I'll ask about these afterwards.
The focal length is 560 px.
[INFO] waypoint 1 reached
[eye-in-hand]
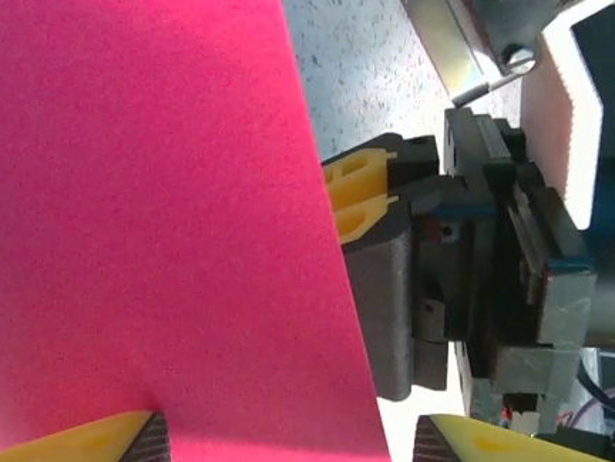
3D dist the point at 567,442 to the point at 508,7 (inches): 15.6
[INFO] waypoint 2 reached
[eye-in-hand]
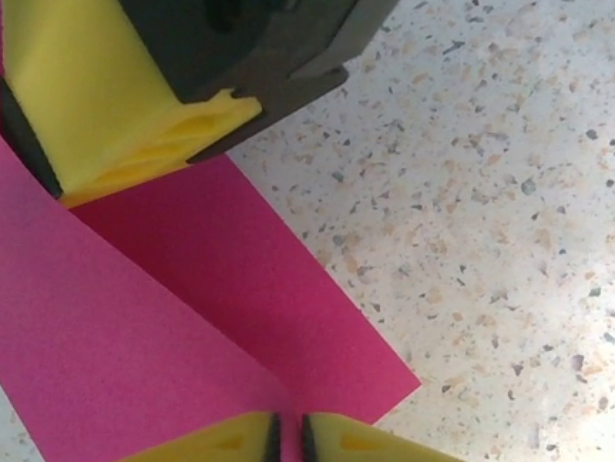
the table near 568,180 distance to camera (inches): 5.0
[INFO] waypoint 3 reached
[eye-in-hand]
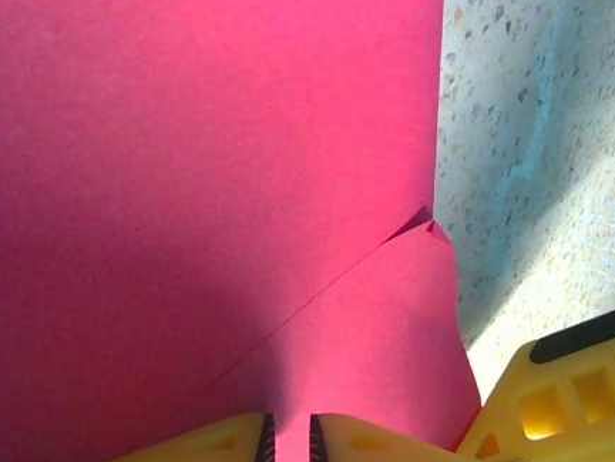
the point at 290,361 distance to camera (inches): 3.6
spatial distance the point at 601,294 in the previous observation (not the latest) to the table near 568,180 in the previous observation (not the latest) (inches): 1.0
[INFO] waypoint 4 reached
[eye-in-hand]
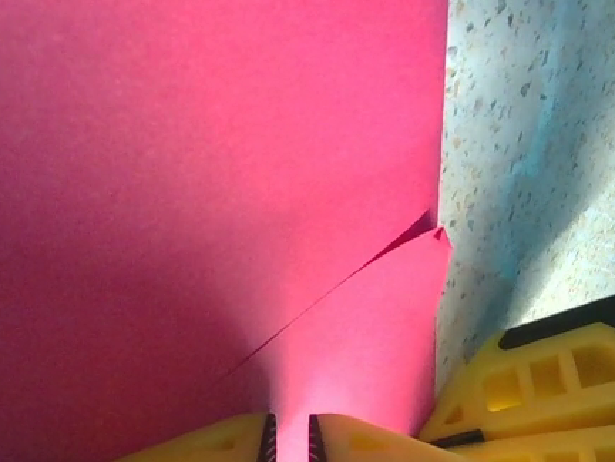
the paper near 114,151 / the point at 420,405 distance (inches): 4.3
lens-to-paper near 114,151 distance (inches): 2.2
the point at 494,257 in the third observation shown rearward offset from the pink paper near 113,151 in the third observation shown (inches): 3.8
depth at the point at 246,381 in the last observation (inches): 3.3
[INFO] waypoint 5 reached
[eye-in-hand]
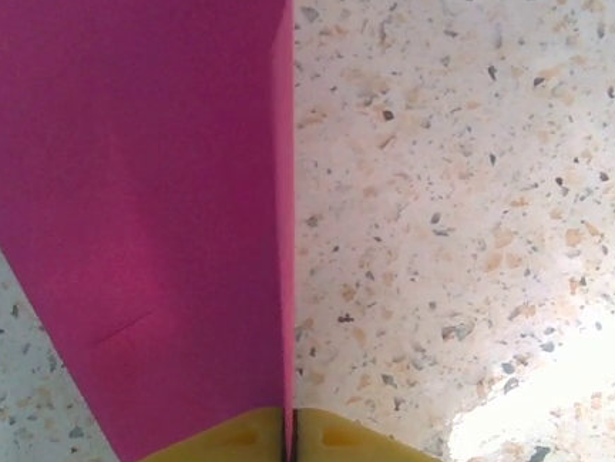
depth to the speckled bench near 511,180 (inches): 4.3
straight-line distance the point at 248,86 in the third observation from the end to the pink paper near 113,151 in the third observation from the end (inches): 0.7
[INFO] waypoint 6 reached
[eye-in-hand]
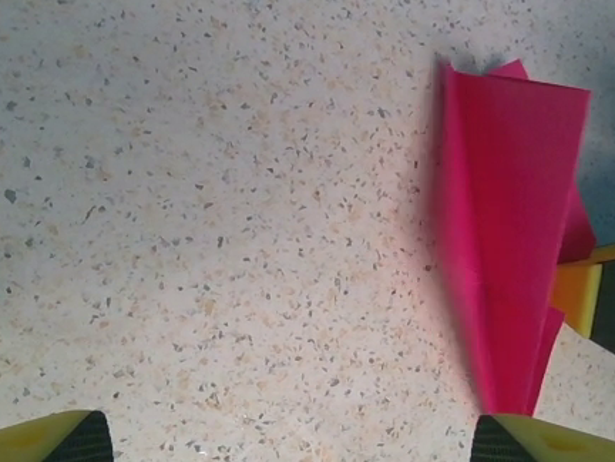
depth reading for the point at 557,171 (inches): 9.5
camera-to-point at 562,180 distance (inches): 9.4
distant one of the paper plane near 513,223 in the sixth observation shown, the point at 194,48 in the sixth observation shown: paper plane near 513,223 in the sixth observation shown
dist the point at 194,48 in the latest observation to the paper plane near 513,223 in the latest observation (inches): 6.3
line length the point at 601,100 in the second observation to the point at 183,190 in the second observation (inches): 4.1
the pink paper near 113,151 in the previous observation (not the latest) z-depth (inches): 4.3
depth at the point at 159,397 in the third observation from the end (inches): 2.8
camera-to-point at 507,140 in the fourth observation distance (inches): 5.1
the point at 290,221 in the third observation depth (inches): 3.1
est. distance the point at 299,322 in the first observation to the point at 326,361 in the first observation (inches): 0.3
